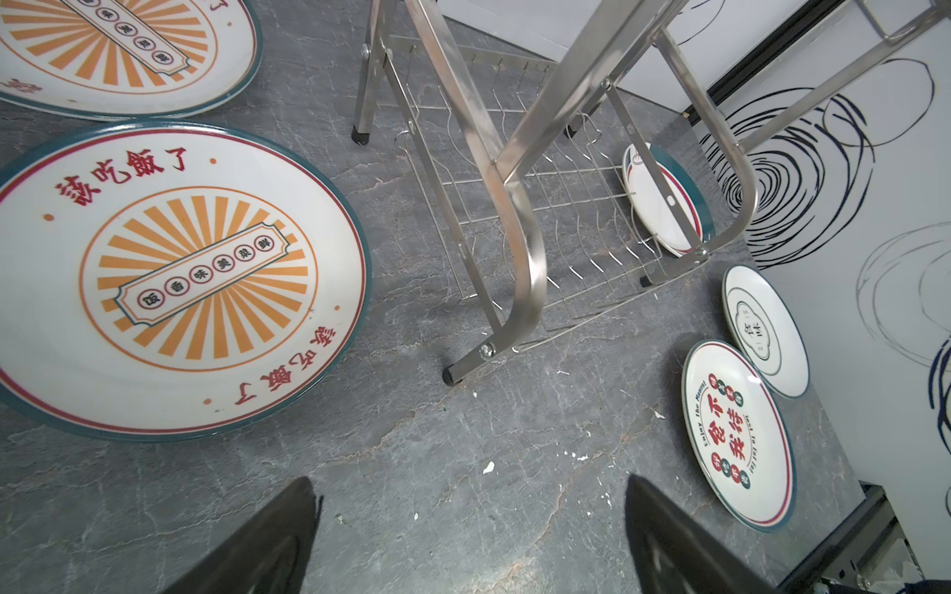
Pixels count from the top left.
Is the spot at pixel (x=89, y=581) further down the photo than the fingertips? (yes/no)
yes
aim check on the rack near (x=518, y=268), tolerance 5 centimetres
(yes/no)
yes
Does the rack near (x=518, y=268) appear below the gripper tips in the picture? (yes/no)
no
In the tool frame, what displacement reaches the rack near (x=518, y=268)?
right: 2.4 centimetres; up: 2.9 centimetres; forward: 9.0 centimetres
